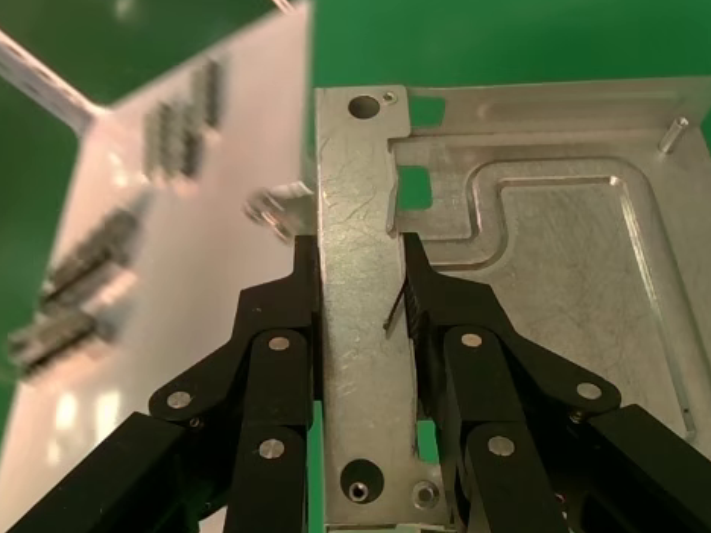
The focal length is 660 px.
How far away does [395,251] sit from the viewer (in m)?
0.158

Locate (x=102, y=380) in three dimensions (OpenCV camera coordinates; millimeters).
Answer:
(-241, 108, 618)

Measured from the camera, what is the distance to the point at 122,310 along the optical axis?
25.52 inches

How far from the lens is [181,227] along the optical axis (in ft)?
2.144

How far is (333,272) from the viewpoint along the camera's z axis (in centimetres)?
15.5

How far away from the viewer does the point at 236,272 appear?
58.3 centimetres

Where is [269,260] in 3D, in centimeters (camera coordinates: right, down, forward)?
(-7.4, -0.6, 56.6)

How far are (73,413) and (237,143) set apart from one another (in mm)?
310

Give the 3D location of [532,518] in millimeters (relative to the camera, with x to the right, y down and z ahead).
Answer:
(23, 32, 87)

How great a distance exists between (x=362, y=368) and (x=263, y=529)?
61 millimetres

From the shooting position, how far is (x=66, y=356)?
0.664 m

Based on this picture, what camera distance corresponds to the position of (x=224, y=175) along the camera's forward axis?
654mm

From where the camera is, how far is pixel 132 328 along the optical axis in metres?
0.626

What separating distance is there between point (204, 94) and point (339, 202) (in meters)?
0.592

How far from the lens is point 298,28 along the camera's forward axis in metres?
0.700
